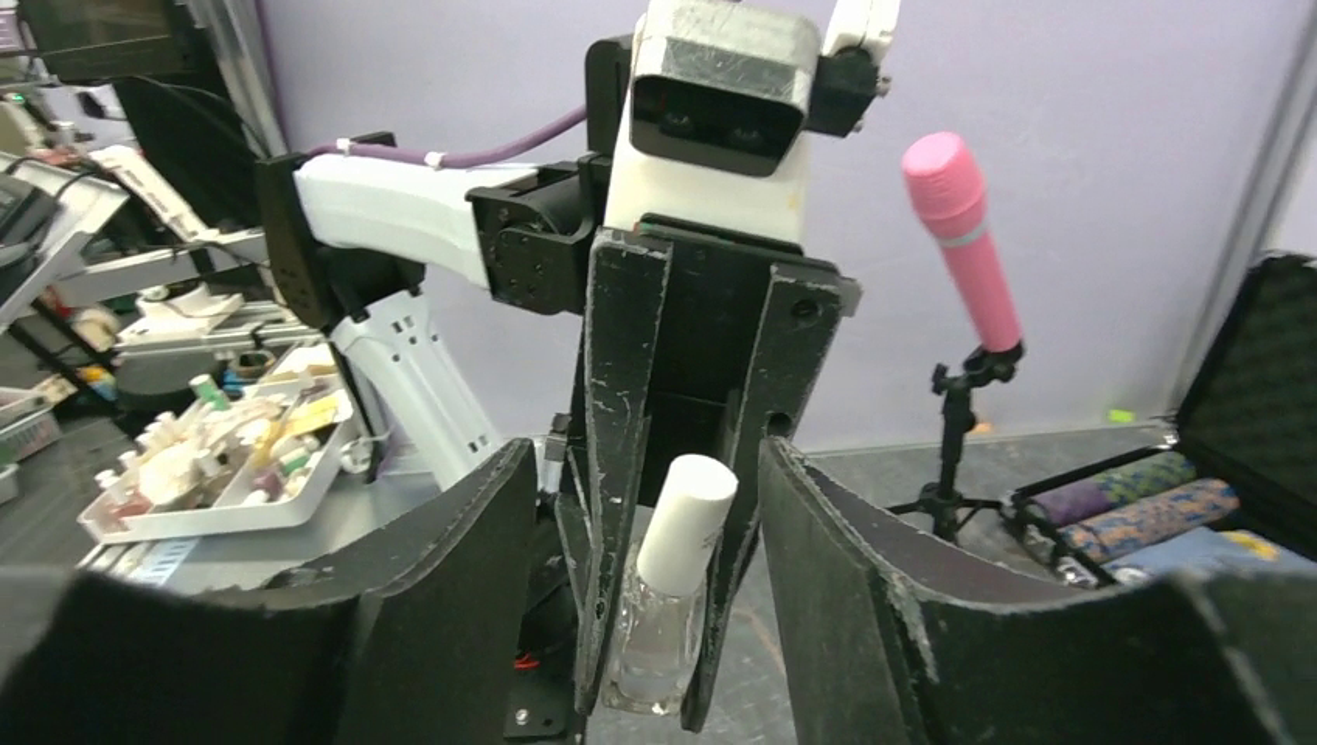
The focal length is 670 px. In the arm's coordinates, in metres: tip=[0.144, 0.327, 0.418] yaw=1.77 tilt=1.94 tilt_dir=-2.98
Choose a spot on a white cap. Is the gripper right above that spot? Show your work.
White cap: pixel (679, 542)
Going straight down, the gripper lands at: (652, 492)
Gap right in the image ~ 0.005 m
Gap up in the image ~ -0.010 m
Image right, in the arm's axes = (cos(yaw), sin(yaw)) = (cos(1.77), sin(1.77)) = (-0.198, 0.980)
Image up, in the arm's axes = (-sin(yaw), cos(yaw)) = (-0.980, -0.198)
Move = gap right * image right + gap up * image up = 0.005 * (-0.198, 0.980) + (-0.010) * (-0.980, -0.198) = (0.009, 0.007) m
New position = tip + move = (0.144, 0.327) + (0.009, 0.007) = (0.153, 0.334) m
Distance to move = sqrt(0.009**2 + 0.007**2) = 0.011 m
Lined up (within 0.02 m)? 0.011 < 0.02, so yes
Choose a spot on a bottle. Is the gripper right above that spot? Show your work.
Bottle: pixel (660, 604)
Going straight down, the gripper lands at: (652, 492)
Gap right in the image ~ 0.000 m
Gap up in the image ~ -0.011 m
Image right, in the arm's axes = (cos(yaw), sin(yaw)) = (cos(1.77), sin(1.77)) = (-0.198, 0.980)
Image up, in the arm's axes = (-sin(yaw), cos(yaw)) = (-0.980, -0.198)
Move = gap right * image right + gap up * image up = 0.000 * (-0.198, 0.980) + (-0.011) * (-0.980, -0.198) = (0.011, 0.002) m
New position = tip + move = (0.144, 0.327) + (0.011, 0.002) = (0.155, 0.329) m
Distance to move = sqrt(0.011**2 + 0.002**2) = 0.011 m
Lined up (within 0.02 m)? 0.011 < 0.02, so yes
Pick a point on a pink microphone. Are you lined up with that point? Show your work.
Pink microphone: pixel (945, 179)
Going straight down, the gripper lands at: (652, 492)
Gap right in the image ~ 0.179 m
Gap up in the image ~ 0.293 m
Image right, in the arm's axes = (cos(yaw), sin(yaw)) = (cos(1.77), sin(1.77)) = (-0.198, 0.980)
Image up, in the arm's axes = (-sin(yaw), cos(yaw)) = (-0.980, -0.198)
Move = gap right * image right + gap up * image up = 0.179 * (-0.198, 0.980) + 0.293 * (-0.980, -0.198) = (-0.323, 0.117) m
New position = tip + move = (0.144, 0.327) + (-0.323, 0.117) = (-0.179, 0.444) m
Distance to move = sqrt((-0.323)**2 + 0.117**2) = 0.344 m
Lined up (within 0.02 m)? 0.344 >= 0.02, so no
